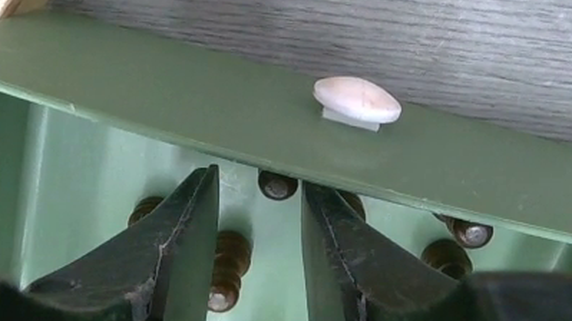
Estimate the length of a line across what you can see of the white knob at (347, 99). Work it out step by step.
Real size ≈ 2.0 cm
Endpoints: (314, 91), (400, 113)
Size in the image = √((400 − 314)² + (113 − 91)²) = 89 px
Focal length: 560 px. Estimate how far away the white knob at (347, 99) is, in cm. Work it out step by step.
Distance = focal length × real size ÷ size in the image = 560 × 2.0 ÷ 89 = 12.6 cm
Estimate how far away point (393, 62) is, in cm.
16.7
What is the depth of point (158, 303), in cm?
7.3
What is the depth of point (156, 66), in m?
0.14
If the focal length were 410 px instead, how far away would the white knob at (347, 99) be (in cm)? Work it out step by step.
Distance = focal length × real size ÷ size in the image = 410 × 2.0 ÷ 89 = 9.2 cm
